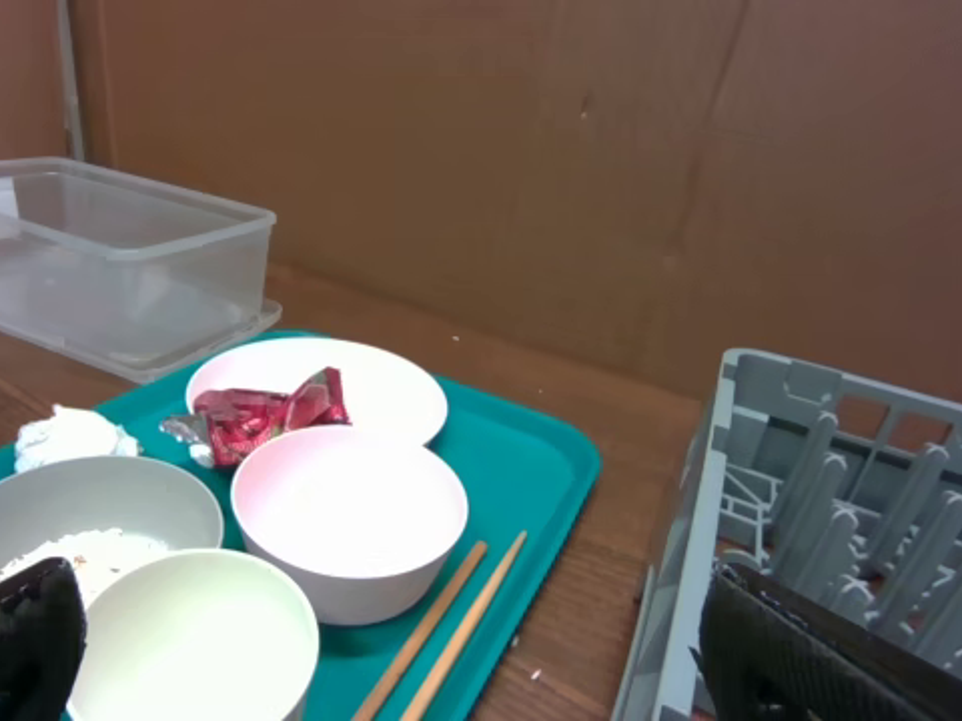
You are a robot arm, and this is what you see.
1. How do I reposition the tool tip sideways and up or down so it's aimed at the chopsticks at (437, 611)? Use a full sentence.
Relative to where the gripper currently aims, the chopsticks at (437, 611) lies 2.3 cm to the right and 17.7 cm down.
2. How far must I push the gripper forward so the fingertips line up with the chopsticks at (437, 611)? Use a full sentence.
The approach depth from the fingertips to the chopsticks at (437, 611) is about 16.9 cm.
